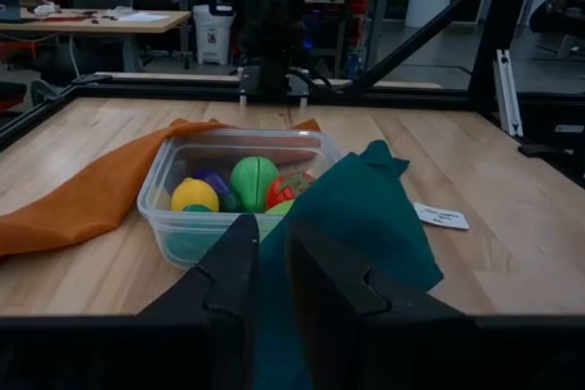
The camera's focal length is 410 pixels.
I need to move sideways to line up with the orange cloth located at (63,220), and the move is 6.8 inches to the left.
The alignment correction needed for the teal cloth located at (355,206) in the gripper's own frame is 2.9 inches to the right and 2.6 inches down.
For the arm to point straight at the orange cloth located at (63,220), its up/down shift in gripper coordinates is 4.8 inches down.
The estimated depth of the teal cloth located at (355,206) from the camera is 11.1 inches.
